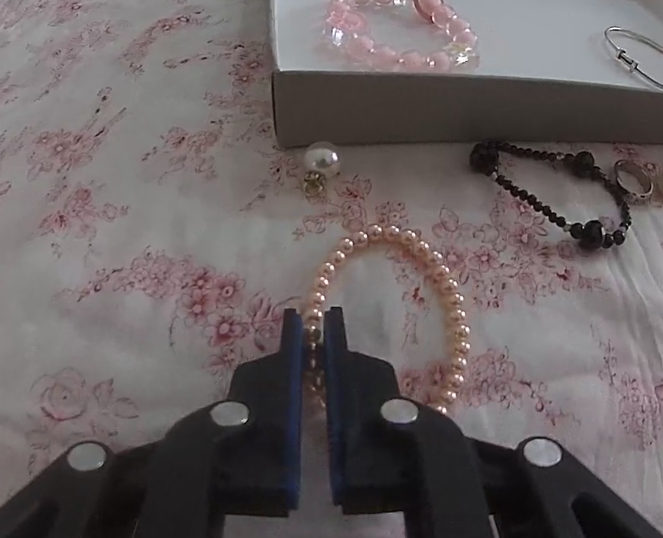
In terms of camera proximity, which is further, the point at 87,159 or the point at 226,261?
the point at 87,159

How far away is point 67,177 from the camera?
15.7cm

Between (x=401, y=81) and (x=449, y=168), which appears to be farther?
(x=449, y=168)

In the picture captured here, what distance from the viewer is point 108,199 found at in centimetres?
15.3

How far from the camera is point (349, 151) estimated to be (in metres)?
0.169

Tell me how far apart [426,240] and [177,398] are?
9.1 centimetres

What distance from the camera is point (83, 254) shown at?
0.140 metres

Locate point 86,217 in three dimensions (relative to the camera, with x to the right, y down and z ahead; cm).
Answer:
(-8.7, -1.6, 14.8)

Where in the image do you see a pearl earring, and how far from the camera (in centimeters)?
(319, 160), 15.6 centimeters

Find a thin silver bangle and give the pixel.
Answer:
[650, 56]

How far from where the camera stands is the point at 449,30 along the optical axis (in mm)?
208

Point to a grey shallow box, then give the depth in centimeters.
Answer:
(465, 111), 15.7 centimeters

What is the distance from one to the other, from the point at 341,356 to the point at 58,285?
0.099 metres

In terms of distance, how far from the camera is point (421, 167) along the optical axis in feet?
0.545

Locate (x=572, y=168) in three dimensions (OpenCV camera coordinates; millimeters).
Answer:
(99, -38, 167)

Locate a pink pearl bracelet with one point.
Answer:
(447,292)

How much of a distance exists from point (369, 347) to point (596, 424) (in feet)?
0.243

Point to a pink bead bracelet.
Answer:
(394,28)

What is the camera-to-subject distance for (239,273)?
5.52 inches

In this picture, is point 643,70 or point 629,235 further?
point 643,70

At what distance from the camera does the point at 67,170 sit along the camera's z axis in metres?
0.159

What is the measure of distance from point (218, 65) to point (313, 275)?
0.396ft

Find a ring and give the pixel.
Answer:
(635, 179)
